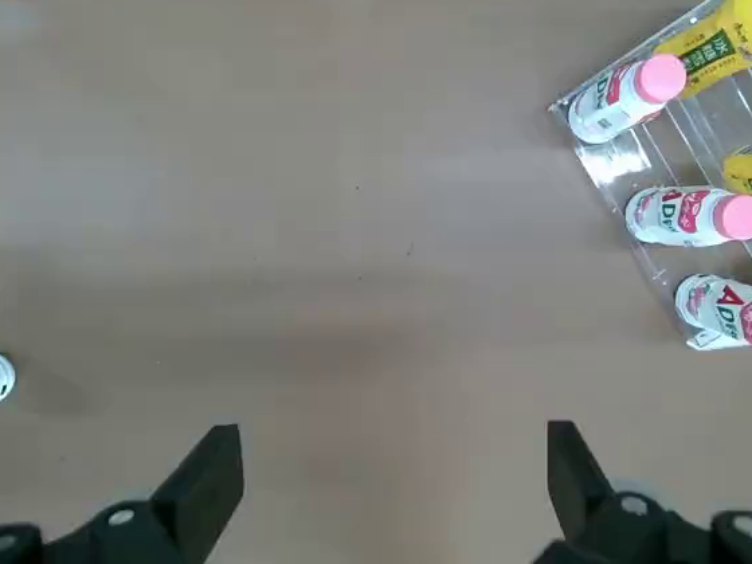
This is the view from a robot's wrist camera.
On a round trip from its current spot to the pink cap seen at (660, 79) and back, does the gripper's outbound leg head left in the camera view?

No.

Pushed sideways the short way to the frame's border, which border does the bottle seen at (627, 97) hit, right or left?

Right.

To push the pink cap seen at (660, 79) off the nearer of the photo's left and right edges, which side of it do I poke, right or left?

Left.

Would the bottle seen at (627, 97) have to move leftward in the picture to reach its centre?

Yes.

